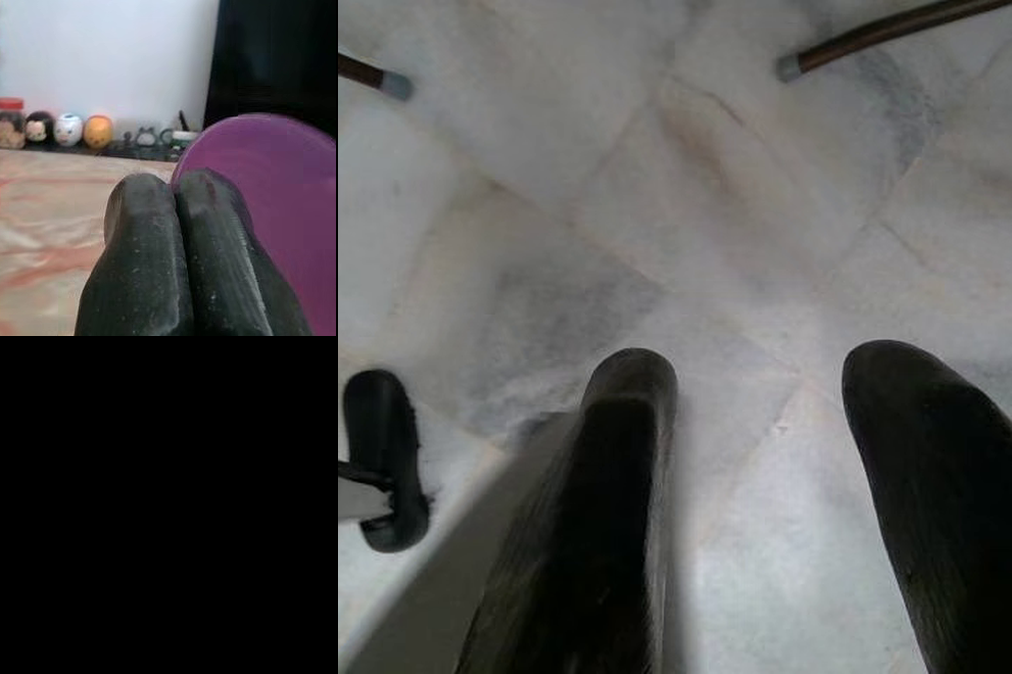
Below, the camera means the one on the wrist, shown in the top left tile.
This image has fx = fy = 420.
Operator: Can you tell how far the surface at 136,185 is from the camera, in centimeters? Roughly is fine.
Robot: 9 centimeters.
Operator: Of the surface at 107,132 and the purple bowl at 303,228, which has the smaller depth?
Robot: The purple bowl at 303,228.
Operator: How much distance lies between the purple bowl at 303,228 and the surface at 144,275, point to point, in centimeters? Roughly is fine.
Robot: 9 centimeters.
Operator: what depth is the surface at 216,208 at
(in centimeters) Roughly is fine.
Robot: 8 centimeters.
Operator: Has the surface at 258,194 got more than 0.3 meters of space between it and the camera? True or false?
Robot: False.
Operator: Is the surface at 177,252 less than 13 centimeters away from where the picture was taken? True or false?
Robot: True.
